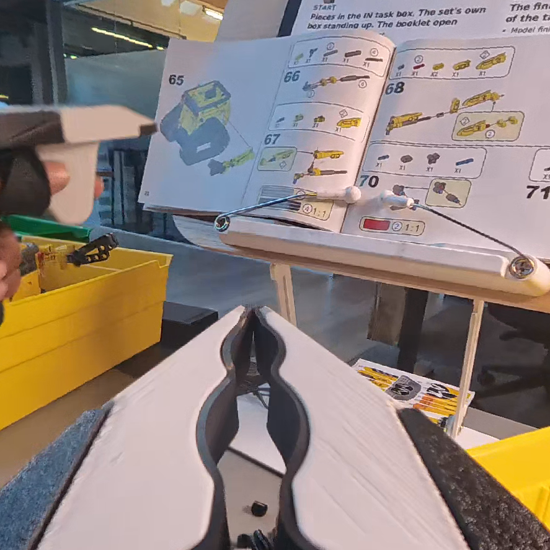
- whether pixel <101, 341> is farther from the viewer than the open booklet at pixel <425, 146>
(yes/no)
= Yes.
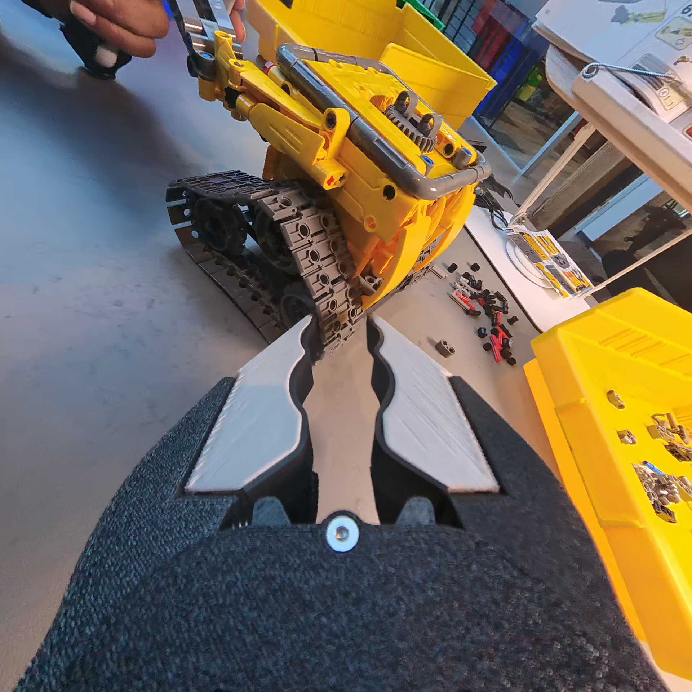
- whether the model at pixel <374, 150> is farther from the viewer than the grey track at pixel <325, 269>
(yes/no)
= No.
